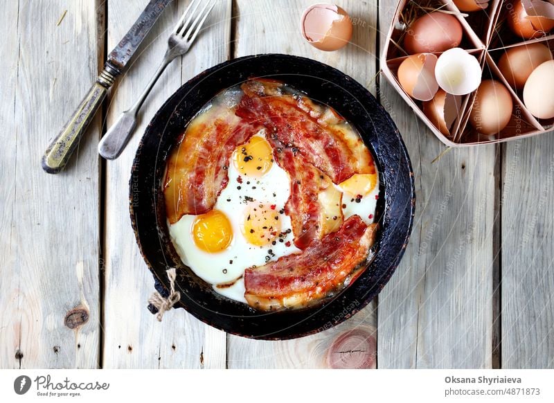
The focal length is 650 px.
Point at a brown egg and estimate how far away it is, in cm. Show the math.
Position in the image: (433, 34)
Edges: (404, 42), (461, 25)
Size in pixels = sqrt((461 - 404)^2 + (42 - 25)^2) = 59 px
Physical size: about 5.6 cm
Depth = focal length * physical size / size in pixels = 650 * 5.6 / 59 = 61.7 cm
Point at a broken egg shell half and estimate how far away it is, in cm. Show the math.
Position in the image: (419, 76)
Edges: (417, 54), (422, 100)
Size in pixels = sqrt((422 - 417)^2 + (100 - 54)^2) = 46 px
Physical size: about 4.2 cm
Depth = focal length * physical size / size in pixels = 650 * 4.2 / 46 = 59.3 cm
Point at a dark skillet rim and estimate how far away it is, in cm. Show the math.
Position in the image: (384, 271)
Edges: (135, 155), (407, 240)
Size in pixels = sqrt((407 - 135)^2 + (240 - 155)^2) = 285 px
Physical size: about 26.4 cm
Depth = focal length * physical size / size in pixels = 650 * 26.4 / 285 = 60.2 cm
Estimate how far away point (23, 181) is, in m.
0.66
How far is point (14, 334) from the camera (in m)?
0.66
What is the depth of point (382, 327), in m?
0.67
